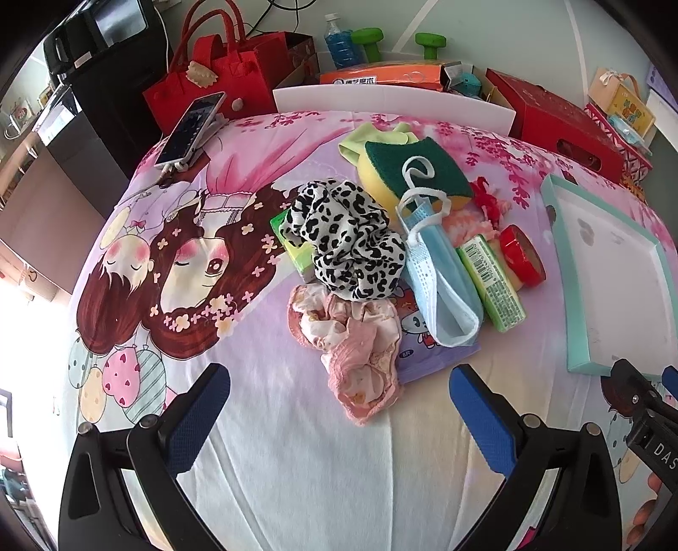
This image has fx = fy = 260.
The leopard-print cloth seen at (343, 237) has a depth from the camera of 5 in.
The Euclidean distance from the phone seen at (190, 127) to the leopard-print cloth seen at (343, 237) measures 14 in.
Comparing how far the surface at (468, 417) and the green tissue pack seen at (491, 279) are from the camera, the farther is the green tissue pack seen at (491, 279).
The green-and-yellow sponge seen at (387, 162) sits 7 in from the camera.
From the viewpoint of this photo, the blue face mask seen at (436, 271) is 5 in away.
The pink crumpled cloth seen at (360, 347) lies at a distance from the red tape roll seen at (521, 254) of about 6 in.
